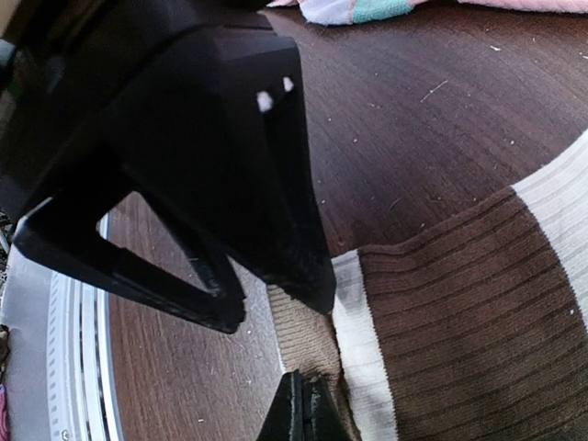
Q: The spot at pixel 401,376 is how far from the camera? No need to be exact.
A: 9 centimeters
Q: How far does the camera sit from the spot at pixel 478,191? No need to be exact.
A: 10 centimeters
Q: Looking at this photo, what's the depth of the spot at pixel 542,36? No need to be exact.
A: 11 centimeters
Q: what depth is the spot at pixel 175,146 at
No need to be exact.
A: 4 centimeters
